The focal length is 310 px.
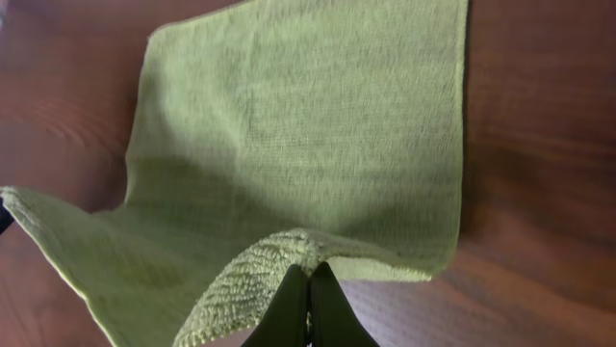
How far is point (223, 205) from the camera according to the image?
0.774 ft

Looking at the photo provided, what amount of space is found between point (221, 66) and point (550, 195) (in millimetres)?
239

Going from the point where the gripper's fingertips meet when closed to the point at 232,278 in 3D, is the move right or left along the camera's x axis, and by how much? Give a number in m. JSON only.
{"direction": "left", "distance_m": 0.027}

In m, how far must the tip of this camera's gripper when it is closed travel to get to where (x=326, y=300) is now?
0.025

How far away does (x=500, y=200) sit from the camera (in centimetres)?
14.9

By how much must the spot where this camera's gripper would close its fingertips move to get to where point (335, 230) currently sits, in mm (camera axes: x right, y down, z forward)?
(18, 0, 89)

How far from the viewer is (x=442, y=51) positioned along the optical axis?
172mm

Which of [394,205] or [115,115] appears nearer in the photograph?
[394,205]

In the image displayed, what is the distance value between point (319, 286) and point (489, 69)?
14.7cm

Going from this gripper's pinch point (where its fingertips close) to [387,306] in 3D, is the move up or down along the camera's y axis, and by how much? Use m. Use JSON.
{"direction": "down", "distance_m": 0.039}

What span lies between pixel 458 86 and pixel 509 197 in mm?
62

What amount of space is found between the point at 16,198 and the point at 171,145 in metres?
0.112

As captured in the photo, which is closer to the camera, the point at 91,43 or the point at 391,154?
the point at 391,154

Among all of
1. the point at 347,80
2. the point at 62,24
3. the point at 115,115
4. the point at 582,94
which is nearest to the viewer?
the point at 582,94

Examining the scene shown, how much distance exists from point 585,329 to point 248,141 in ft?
0.676

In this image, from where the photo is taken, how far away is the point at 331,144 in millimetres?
199

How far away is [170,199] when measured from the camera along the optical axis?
0.272 metres

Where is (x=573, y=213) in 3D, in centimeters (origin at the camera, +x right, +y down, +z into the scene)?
(11.6, 1.8, 13.4)

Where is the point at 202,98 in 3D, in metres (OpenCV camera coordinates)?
(-0.087, -0.062, 0.266)

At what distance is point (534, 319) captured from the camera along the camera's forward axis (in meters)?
0.137

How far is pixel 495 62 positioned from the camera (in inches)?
6.22

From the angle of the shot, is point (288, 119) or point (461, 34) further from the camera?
point (288, 119)

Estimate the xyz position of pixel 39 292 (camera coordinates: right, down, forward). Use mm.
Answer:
(-343, 156, 400)

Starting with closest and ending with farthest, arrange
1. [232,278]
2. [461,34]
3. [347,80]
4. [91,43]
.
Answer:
[232,278] < [461,34] < [347,80] < [91,43]

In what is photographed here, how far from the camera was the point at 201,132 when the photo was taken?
261 millimetres

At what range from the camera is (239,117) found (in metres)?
0.238

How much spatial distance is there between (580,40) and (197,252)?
0.826 ft
